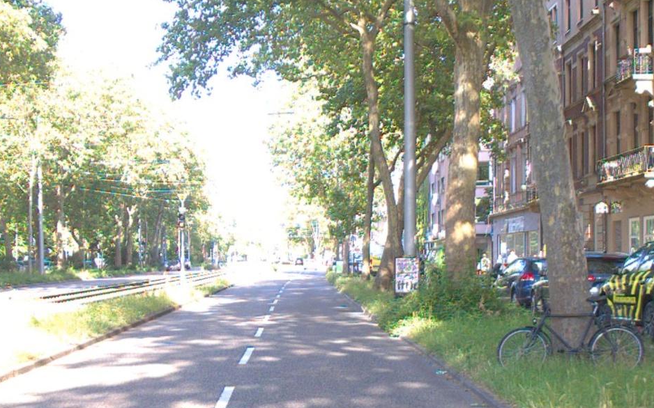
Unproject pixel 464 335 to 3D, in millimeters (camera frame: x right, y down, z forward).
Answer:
(2110, 1940, 17300)

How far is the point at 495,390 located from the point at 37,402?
16.4 feet

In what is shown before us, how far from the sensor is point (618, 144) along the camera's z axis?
157 feet

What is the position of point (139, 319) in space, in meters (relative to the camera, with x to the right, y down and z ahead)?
(-4.43, 2.60, 26.55)

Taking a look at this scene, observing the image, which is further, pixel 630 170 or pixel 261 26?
pixel 630 170

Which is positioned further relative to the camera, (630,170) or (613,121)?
(613,121)

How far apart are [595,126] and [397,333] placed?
3100 cm

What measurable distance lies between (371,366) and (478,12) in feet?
33.5

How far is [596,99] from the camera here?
51.0 meters

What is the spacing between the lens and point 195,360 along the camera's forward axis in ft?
56.5

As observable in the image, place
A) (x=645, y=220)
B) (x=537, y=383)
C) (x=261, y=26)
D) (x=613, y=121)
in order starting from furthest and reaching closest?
(x=613, y=121)
(x=645, y=220)
(x=261, y=26)
(x=537, y=383)

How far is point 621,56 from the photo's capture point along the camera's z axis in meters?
47.6

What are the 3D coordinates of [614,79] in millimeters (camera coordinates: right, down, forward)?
(12235, -5046, 48258)

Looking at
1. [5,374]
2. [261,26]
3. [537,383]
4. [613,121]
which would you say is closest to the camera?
[537,383]

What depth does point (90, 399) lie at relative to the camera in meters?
12.4

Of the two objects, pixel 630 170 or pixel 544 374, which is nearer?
pixel 544 374

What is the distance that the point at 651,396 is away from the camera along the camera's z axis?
1014 centimetres

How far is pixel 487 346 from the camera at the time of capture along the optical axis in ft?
48.5

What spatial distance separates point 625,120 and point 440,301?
2592 centimetres

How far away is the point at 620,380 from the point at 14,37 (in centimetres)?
3632

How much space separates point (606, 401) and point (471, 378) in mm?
3885

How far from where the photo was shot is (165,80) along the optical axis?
3764cm

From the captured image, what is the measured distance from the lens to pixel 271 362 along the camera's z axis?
55.2 ft
